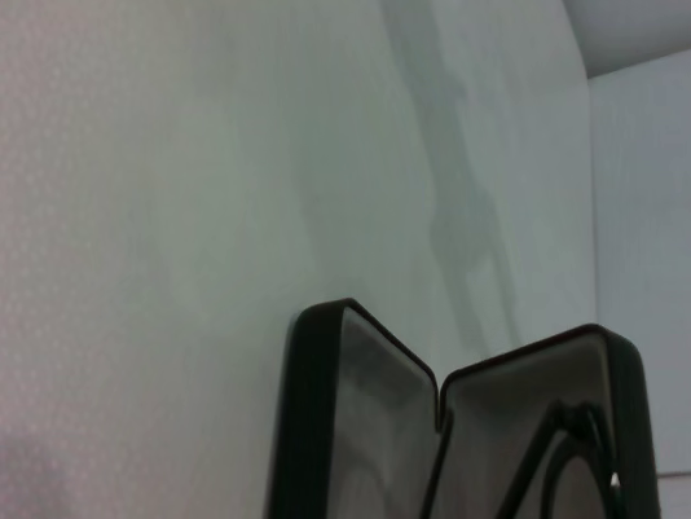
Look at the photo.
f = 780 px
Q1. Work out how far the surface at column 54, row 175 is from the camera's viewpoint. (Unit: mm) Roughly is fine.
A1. 133 millimeters from the camera.

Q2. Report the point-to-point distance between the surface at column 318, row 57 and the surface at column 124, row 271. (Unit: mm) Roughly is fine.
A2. About 110 millimeters, straight-line.

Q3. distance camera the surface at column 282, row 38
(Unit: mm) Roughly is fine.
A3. I'd estimate 211 millimeters.

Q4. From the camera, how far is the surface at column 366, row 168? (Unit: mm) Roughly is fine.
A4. 249 millimeters.

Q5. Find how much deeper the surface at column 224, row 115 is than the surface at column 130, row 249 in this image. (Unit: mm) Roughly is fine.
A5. The surface at column 224, row 115 is farther by 34 millimeters.

